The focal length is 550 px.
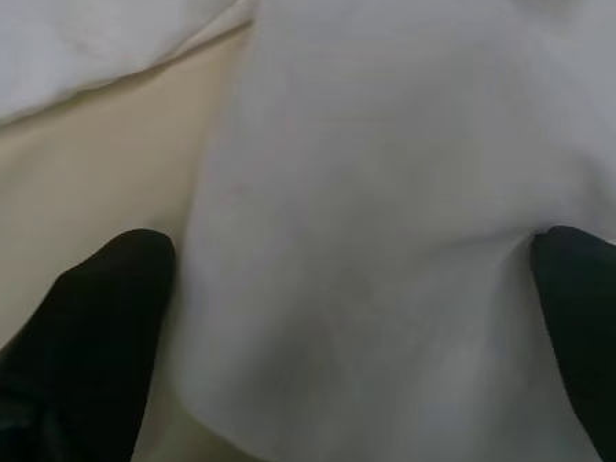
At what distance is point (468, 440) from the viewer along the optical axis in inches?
3.56

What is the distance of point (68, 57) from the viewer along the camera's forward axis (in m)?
0.090

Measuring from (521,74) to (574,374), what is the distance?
54mm

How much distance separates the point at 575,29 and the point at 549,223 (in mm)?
34

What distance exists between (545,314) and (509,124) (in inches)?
1.36

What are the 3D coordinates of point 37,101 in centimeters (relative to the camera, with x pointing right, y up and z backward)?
(-4.6, 2.2, -9.0)

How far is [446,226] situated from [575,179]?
23 millimetres

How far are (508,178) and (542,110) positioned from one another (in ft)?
0.042

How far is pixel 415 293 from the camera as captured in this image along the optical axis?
0.319ft

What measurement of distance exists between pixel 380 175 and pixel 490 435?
0.047 metres

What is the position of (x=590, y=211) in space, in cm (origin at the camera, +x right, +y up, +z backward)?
(4.9, 0.3, -9.3)

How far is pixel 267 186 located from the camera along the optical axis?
8.3cm

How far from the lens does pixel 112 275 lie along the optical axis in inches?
3.13

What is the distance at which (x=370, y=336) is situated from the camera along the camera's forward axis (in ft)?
0.313

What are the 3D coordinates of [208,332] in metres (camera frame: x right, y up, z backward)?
(-0.018, -0.018, -0.096)

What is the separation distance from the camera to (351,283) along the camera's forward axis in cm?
9.3

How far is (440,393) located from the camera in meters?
0.091

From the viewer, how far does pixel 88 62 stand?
9.0 cm
